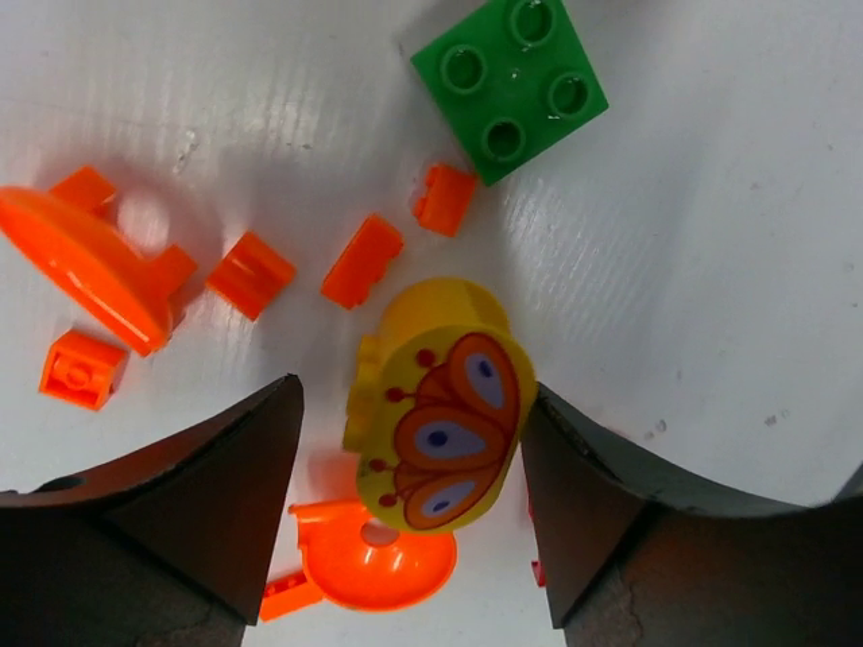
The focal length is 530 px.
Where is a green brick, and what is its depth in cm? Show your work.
Pixel: (510, 80)
Opposite edges: (447, 118), (578, 40)
Size in the image = √((578 − 447)² + (118 − 40)²) = 152 px
Physical size ≈ 3.0 cm
Depth = focal length × physical size ÷ size in the image = 530 × 3.0 ÷ 152 = 10.5 cm
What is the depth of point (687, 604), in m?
0.058
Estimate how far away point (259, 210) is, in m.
0.134
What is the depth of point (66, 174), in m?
0.126
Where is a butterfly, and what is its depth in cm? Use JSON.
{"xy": [453, 438], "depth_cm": 12.7}
